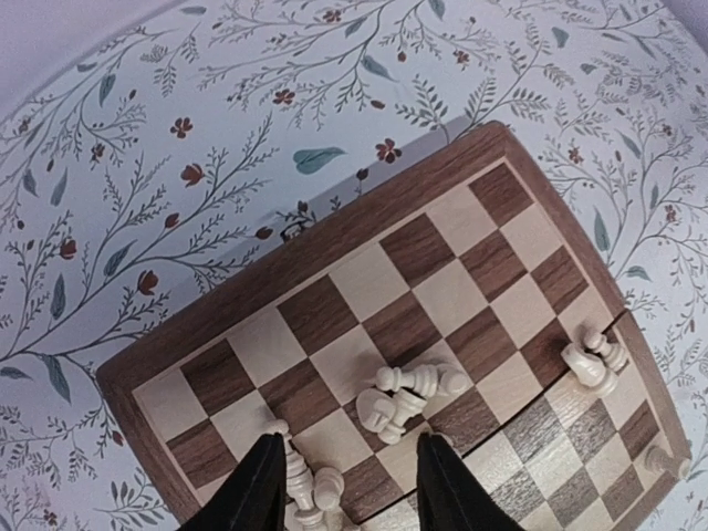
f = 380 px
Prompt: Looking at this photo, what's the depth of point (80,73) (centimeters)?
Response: 24.3

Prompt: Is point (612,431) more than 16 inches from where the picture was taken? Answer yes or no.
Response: no

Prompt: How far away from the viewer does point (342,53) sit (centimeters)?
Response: 24.8

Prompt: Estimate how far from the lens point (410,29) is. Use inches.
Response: 10.1

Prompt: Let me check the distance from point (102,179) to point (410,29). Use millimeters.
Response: 257

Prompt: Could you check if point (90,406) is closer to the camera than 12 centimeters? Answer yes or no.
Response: no

